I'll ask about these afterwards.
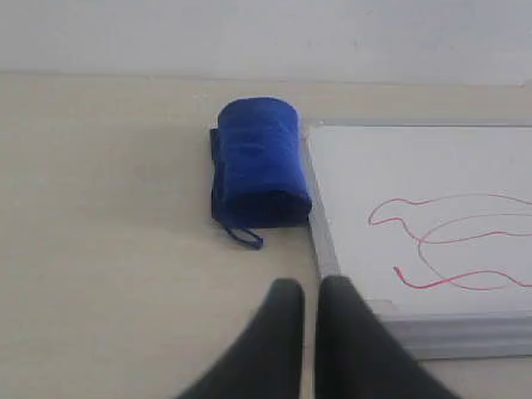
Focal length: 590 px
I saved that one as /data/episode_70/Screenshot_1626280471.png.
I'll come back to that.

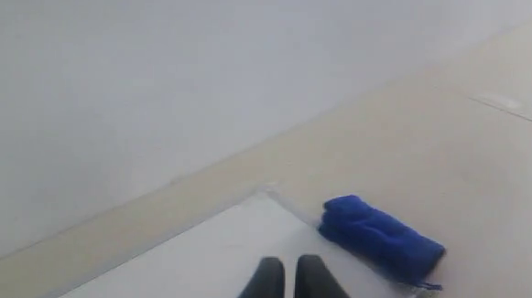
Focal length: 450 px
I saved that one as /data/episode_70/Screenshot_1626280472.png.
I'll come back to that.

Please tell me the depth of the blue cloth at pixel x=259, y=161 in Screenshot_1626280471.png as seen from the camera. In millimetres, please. 448
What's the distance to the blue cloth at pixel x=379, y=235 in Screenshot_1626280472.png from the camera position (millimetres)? 559
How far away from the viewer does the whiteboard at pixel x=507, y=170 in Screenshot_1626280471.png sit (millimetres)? 539
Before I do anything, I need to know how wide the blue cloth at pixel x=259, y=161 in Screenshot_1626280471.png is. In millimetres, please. 71
